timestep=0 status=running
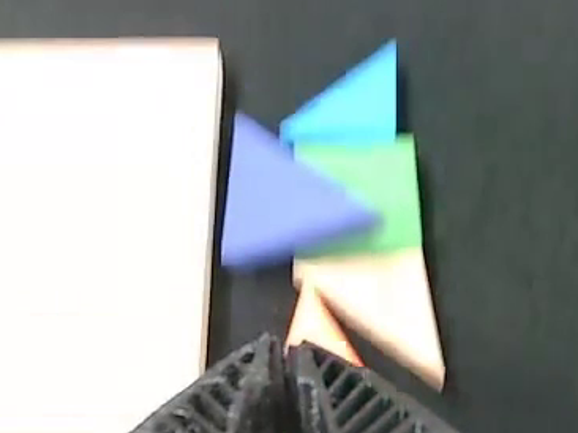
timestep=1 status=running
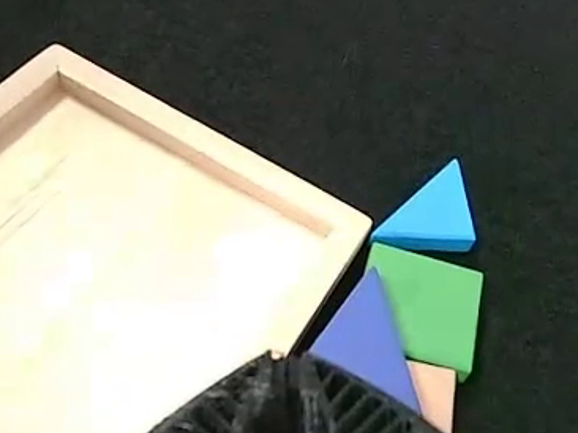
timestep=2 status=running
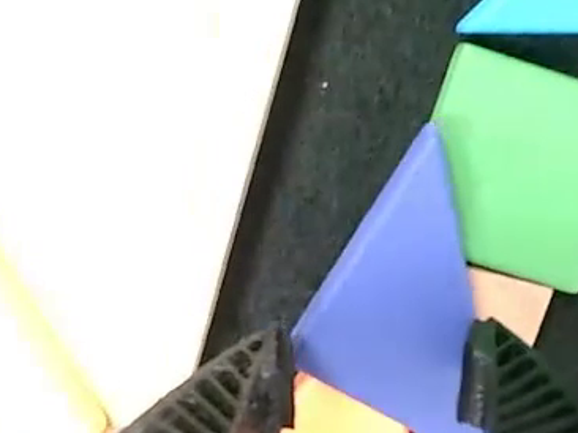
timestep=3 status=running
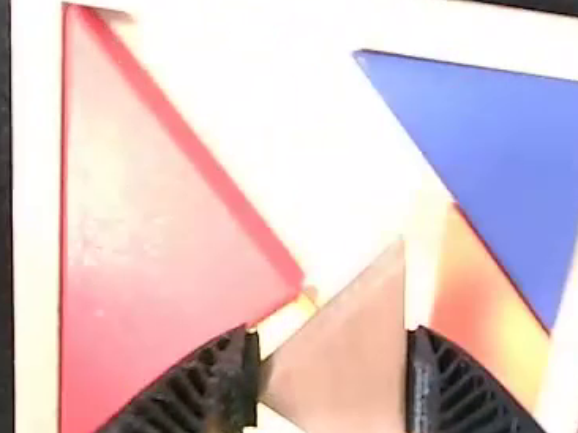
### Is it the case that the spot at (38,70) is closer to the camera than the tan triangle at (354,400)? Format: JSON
{"estimate": false}

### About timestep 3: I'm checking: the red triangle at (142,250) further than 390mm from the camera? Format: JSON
{"estimate": false}

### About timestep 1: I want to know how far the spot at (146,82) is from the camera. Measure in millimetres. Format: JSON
{"estimate_mm": 251}

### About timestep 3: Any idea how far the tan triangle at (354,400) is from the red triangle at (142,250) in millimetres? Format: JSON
{"estimate_mm": 60}

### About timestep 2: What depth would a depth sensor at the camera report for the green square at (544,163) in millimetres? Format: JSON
{"estimate_mm": 124}

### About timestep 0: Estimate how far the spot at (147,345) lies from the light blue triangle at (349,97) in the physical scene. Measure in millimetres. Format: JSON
{"estimate_mm": 97}

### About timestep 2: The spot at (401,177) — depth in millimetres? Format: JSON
{"estimate_mm": 120}

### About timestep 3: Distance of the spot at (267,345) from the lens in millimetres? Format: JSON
{"estimate_mm": 158}

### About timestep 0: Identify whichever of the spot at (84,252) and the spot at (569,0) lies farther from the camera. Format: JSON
{"estimate": "spot at (569,0)"}

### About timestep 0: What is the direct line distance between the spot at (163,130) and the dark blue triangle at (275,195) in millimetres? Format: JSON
{"estimate_mm": 47}

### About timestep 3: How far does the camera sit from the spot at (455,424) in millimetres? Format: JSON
{"estimate_mm": 103}

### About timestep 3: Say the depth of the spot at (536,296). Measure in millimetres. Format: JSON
{"estimate_mm": 144}

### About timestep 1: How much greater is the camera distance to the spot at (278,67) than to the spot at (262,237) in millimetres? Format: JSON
{"estimate_mm": 45}

